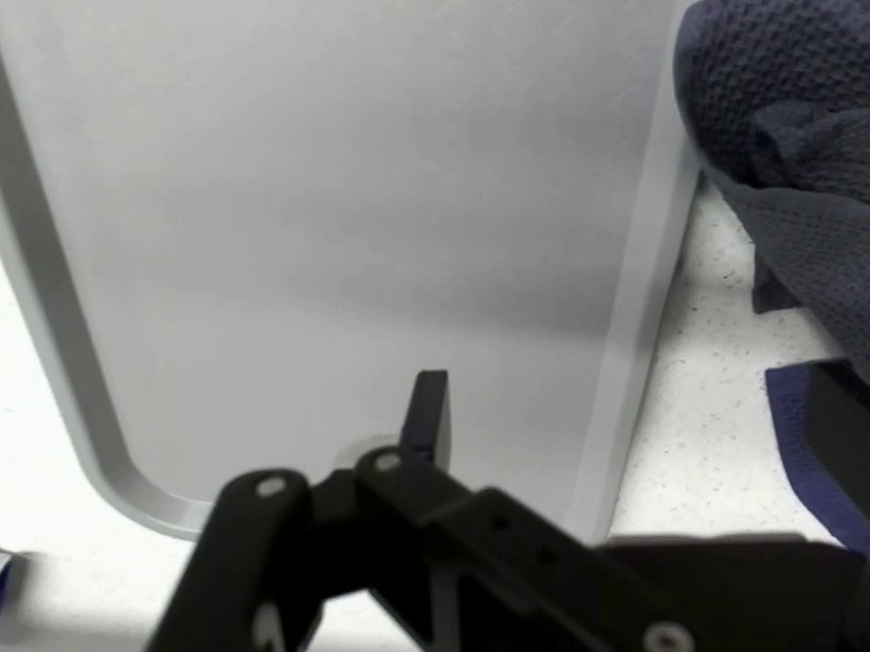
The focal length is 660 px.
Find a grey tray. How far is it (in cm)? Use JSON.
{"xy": [353, 225], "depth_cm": 29.9}
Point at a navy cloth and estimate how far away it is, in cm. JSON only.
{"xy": [788, 425], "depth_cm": 34.1}
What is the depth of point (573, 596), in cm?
7.6
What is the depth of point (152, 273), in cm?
32.2
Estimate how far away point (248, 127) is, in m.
0.28
